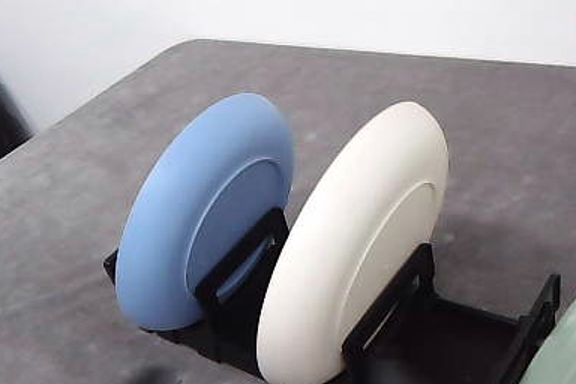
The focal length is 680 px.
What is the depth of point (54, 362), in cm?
59.3
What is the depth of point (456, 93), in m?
0.754
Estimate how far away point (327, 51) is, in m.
0.934
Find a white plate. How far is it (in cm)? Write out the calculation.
Position in the image: (374, 203)
Opposite edges: (263, 376), (434, 118)
Size in the image = √((434 − 263)² + (376 − 118)²) = 310 px
Real size ≈ 18.3 cm
Depth = focal length × real size ÷ size in the image = 680 × 18.3 ÷ 310 = 40.1 cm
